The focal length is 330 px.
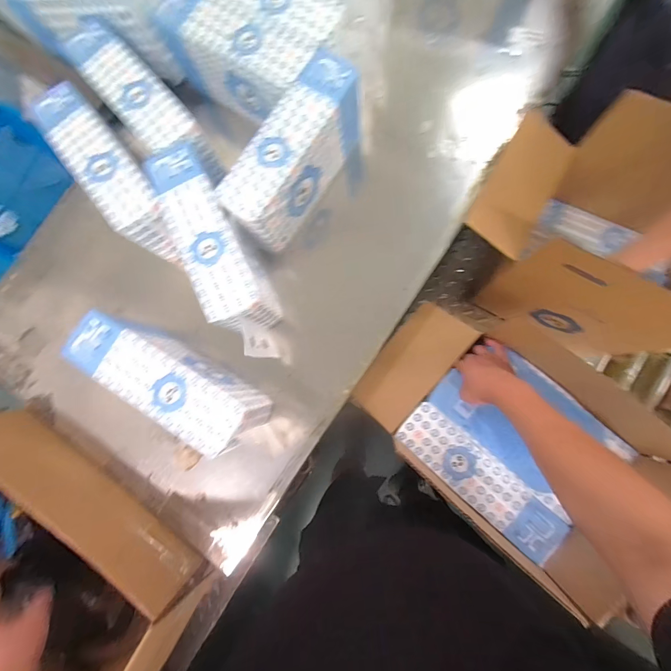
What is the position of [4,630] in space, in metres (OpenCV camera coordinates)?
(-0.402, 0.358, 0.398)

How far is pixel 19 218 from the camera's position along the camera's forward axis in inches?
59.98

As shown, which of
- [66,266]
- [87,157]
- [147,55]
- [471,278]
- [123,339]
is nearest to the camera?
[123,339]

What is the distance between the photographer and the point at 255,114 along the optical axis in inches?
27.49

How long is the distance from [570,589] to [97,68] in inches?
55.23

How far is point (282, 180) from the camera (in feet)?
1.800

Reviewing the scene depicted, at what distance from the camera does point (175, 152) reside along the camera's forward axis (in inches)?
22.38

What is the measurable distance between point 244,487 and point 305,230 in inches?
21.11

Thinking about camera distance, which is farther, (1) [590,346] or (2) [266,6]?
(1) [590,346]

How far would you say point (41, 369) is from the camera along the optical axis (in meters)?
0.695

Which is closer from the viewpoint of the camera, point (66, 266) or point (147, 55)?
point (147, 55)

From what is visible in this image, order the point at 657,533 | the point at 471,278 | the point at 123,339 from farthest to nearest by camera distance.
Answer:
1. the point at 471,278
2. the point at 123,339
3. the point at 657,533

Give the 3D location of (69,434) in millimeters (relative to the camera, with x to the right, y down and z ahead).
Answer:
(-551, 205, 681)

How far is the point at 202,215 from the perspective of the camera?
542mm

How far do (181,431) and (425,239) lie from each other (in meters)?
0.566

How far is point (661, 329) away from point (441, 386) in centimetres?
38.6

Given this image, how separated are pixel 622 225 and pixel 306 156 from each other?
0.710 m

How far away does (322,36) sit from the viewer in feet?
1.899

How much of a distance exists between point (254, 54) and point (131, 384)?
0.603 m

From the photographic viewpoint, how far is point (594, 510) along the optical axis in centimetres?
34.2

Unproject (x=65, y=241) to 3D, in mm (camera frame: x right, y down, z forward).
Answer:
(-645, -225, 784)

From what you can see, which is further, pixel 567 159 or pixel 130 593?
pixel 567 159

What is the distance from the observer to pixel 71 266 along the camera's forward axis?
78.9 centimetres
